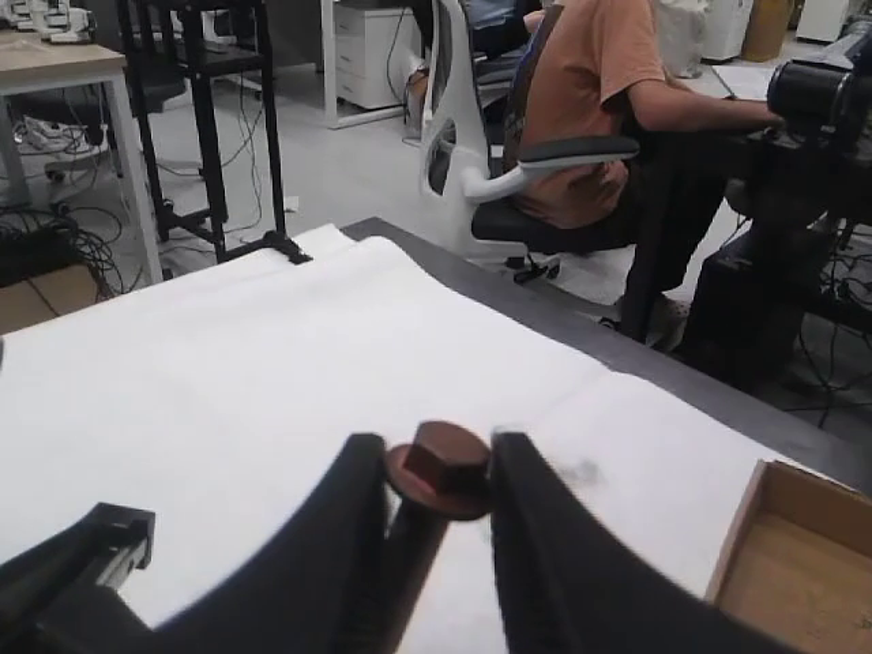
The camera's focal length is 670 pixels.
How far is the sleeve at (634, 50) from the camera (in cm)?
121.7
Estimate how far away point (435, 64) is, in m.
1.484
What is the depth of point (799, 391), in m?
1.616
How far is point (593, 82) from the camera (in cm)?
135.0
